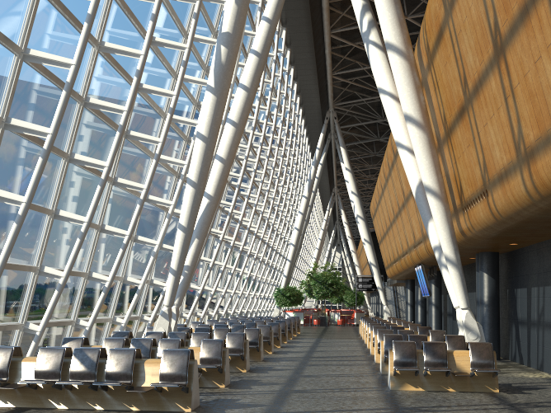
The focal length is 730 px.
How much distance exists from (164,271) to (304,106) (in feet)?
84.4

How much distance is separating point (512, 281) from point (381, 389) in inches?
335

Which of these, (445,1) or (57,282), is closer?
(445,1)

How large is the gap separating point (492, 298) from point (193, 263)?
27.6 ft

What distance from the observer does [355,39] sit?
4360 centimetres

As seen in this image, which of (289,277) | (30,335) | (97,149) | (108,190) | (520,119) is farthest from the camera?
(289,277)

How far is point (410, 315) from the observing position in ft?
145

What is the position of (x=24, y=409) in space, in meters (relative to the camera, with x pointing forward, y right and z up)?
(10.16, -3.62, -2.92)

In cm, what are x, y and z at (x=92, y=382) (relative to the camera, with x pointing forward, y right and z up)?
(1025, -264, -255)

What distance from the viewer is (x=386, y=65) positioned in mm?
20787

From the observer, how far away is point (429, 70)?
16758 millimetres

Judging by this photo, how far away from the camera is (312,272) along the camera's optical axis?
51036mm

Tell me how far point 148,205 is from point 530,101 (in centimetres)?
1208

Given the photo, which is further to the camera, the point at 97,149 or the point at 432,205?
the point at 432,205

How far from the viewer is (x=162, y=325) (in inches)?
719

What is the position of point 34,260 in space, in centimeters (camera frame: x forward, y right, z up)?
(1354, -456, -103)

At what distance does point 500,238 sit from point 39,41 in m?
10.6

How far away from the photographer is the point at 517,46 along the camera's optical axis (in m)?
10.3

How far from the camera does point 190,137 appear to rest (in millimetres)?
22129

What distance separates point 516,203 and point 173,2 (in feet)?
32.9

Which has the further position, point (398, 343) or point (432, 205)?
point (432, 205)

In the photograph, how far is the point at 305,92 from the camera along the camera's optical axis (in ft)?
144

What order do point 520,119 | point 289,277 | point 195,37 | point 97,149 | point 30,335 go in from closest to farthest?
point 520,119 → point 30,335 → point 97,149 → point 195,37 → point 289,277
